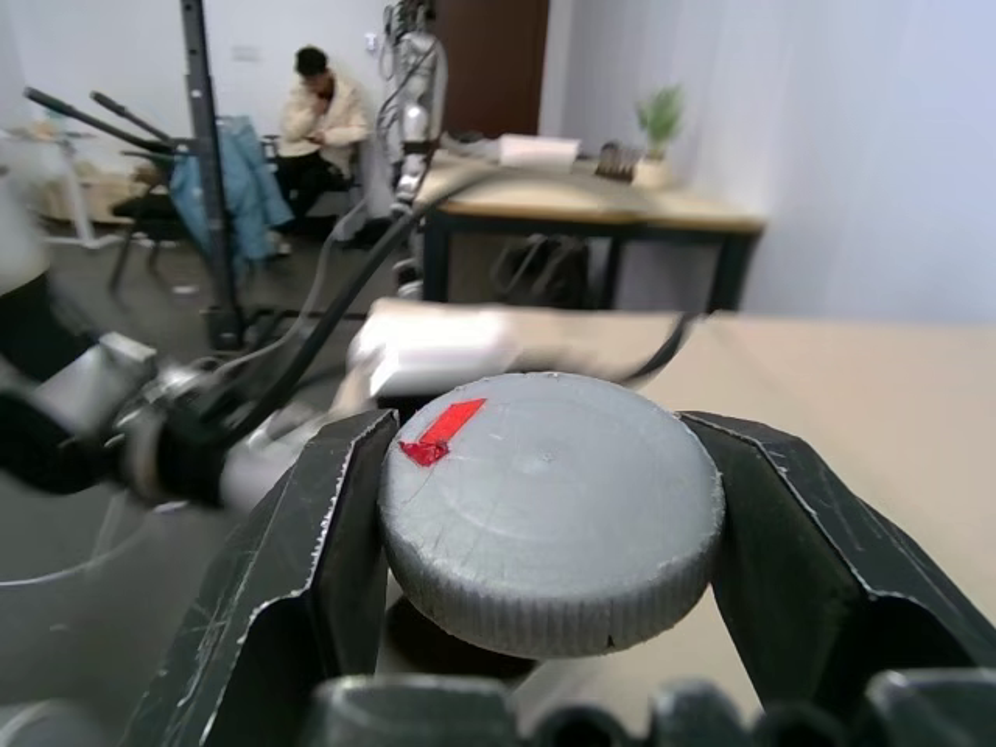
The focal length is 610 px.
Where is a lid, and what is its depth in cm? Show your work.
Location: (553, 522)
Endpoints: (382, 516), (722, 516)
Size in the image = 722 - 382 = 340 px
Actual size ≈ 4.4 cm
Depth = focal length * actual size / size in the image = 610 * 4.4 / 340 = 7.9 cm
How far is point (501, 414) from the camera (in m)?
0.095
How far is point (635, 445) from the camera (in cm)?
9.0
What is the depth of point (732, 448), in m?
0.085
